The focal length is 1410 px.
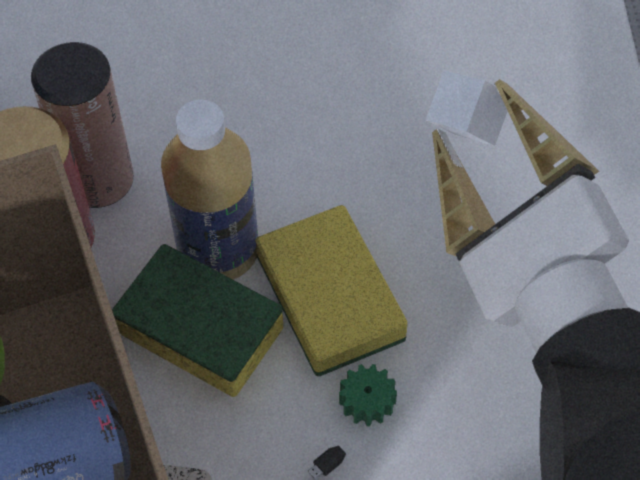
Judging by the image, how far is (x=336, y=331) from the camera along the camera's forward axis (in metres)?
0.954

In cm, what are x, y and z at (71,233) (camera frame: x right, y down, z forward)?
(-16.5, -0.4, 93.7)

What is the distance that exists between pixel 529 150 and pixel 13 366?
1.247 feet

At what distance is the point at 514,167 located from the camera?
1053mm

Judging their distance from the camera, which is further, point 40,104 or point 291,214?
point 291,214

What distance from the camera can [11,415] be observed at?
818 mm

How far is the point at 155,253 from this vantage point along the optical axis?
0.982 m

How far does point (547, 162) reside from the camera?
890 millimetres

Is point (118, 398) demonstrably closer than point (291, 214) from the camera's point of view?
Yes

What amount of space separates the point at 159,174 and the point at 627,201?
347 mm

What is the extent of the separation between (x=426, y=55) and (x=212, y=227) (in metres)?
0.267

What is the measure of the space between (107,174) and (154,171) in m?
0.059

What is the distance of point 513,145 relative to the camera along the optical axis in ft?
3.489

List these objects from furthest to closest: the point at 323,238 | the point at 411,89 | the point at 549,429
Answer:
the point at 411,89 → the point at 323,238 → the point at 549,429

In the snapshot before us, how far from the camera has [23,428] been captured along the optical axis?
2.660 feet

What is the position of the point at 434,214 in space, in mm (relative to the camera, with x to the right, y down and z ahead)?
(84, -19, 1033)

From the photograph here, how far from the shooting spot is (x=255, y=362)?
96.0 cm
